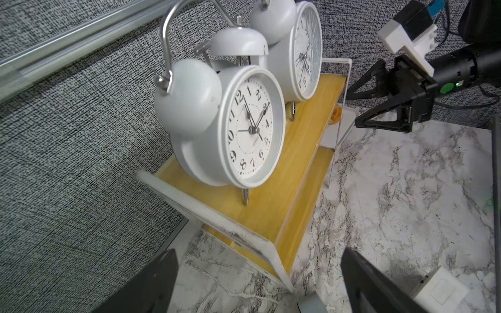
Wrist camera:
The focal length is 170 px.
Operator: Please say whether the small white clock @ column 305, row 34 lies to the right of the robot's hand.
Robot: yes
Operator: How far forward, along the gripper's axis, is the small white clock @ column 305, row 34 from the tips of the jaws, in millimeters?
Robot: 202
Operator: Tell me the up/down offset of the small white clock @ column 305, row 34 relative to the end effector's line of sight in the wrist image. Answer in millimeters.
Robot: up 120
